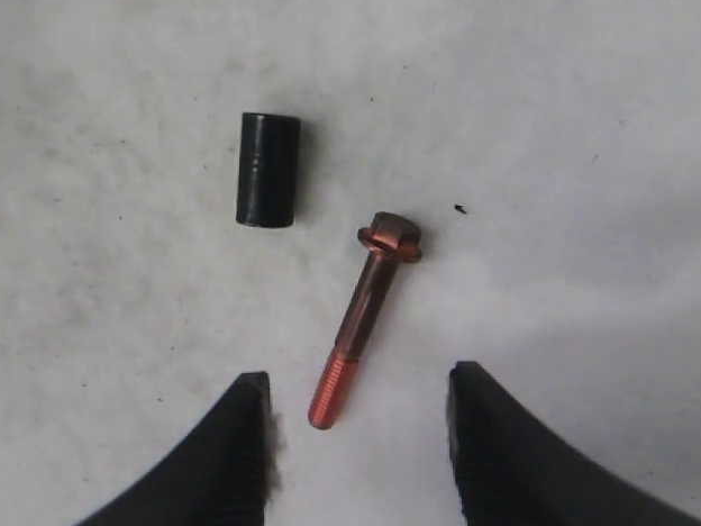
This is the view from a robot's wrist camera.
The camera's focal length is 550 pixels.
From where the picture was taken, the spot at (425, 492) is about 0.186 m away.
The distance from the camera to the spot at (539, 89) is 0.157 m.
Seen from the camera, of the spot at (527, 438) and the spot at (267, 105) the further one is the spot at (267, 105).
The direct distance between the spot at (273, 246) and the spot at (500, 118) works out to 0.081 m.
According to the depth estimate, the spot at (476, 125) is 0.162 m from the camera.
